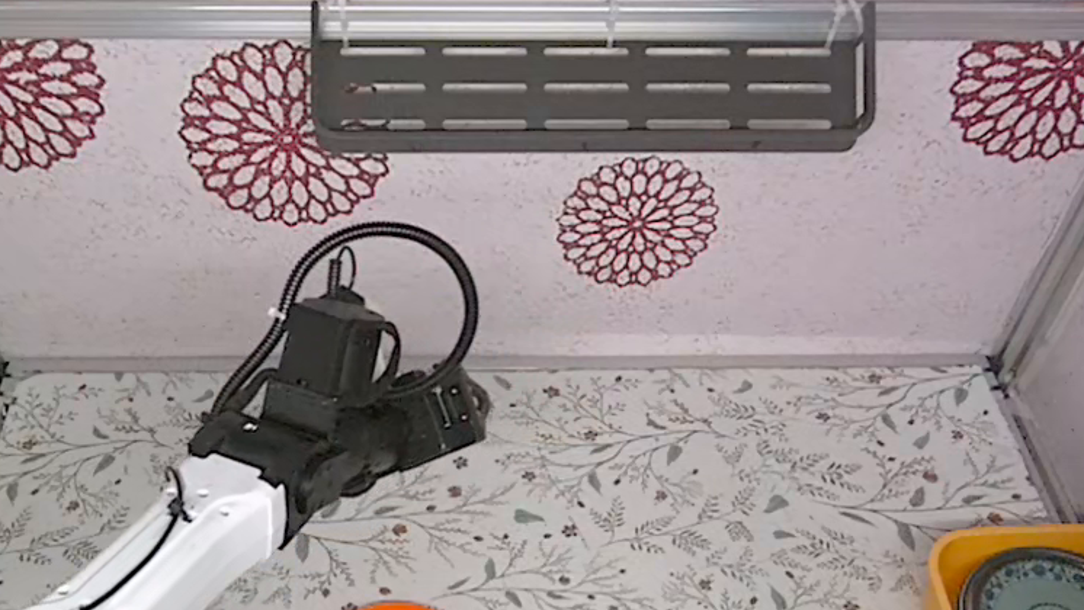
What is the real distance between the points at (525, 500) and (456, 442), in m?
0.327
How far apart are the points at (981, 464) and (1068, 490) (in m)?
0.127
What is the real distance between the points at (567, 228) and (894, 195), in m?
0.343
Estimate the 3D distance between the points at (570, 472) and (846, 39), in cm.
48.5
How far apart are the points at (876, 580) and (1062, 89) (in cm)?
50.3
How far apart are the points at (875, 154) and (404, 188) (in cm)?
48.0
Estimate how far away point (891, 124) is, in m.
1.063
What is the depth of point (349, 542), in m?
1.084
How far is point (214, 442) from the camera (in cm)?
64.8
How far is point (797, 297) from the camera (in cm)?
123.7
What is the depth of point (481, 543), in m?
1.090
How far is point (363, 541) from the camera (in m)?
1.091
